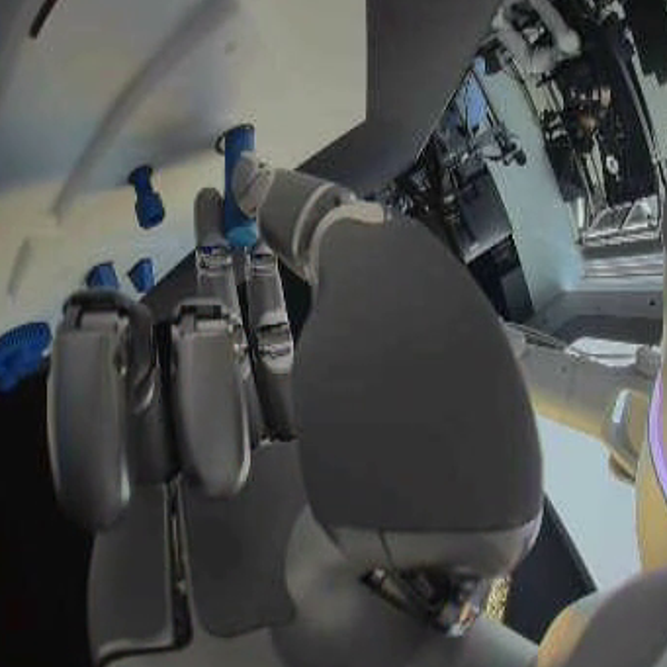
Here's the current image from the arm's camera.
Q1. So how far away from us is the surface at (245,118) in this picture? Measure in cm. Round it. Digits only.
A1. 11

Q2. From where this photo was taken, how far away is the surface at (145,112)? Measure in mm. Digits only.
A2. 66

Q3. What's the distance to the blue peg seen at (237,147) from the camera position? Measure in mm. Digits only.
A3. 108

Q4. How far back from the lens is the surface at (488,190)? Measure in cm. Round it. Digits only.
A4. 125

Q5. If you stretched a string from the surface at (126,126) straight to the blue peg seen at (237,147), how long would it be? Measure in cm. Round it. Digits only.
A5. 5

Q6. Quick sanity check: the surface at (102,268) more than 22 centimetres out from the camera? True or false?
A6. False.

